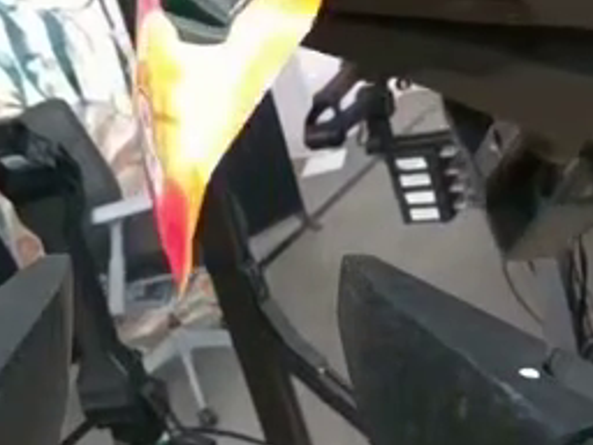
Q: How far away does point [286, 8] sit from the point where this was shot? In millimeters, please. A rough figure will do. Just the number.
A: 117
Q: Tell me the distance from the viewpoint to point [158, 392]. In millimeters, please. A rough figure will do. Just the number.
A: 926
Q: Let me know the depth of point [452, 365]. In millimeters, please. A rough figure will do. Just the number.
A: 81
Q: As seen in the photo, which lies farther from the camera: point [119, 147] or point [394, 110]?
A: point [119, 147]
